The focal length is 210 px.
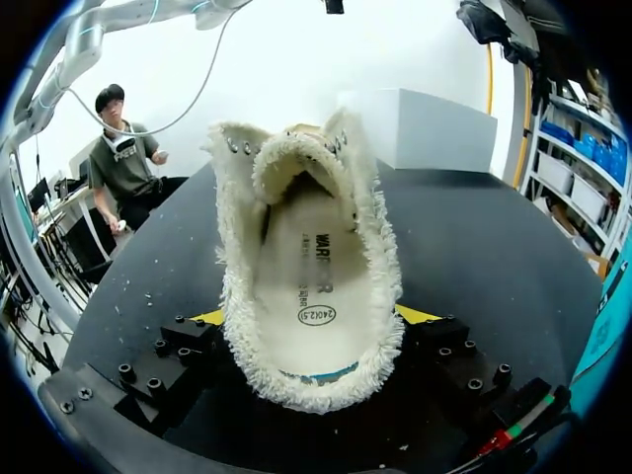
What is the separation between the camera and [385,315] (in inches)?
2.81

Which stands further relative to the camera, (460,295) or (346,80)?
(346,80)

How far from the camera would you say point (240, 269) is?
0.258 ft

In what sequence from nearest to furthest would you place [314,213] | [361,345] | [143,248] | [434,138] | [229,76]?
[361,345] < [314,213] < [143,248] < [434,138] < [229,76]

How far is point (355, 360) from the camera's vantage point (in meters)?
0.069

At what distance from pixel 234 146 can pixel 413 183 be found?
0.257m

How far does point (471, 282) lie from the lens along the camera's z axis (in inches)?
4.97

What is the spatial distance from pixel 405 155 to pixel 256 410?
375 mm

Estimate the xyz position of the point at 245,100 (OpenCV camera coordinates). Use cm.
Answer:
(-45.2, -83.7, 104.6)

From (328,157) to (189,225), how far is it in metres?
0.178

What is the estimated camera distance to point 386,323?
2.71 inches

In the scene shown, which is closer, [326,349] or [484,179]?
[326,349]

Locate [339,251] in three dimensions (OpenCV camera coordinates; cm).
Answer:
(1.2, 0.9, 12.0)

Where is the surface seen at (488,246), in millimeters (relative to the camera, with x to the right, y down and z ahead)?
(171, 11, 159)

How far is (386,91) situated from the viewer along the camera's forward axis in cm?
28.9

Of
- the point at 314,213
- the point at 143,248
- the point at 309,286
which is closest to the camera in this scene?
the point at 309,286

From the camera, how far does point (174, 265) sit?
15.0 centimetres

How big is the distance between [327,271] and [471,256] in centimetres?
13.7

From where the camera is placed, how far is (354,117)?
98mm

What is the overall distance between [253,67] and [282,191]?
1311 millimetres

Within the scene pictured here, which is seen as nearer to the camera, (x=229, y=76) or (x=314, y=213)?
(x=314, y=213)

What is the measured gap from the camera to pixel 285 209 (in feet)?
0.468

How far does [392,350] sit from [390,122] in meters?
0.354
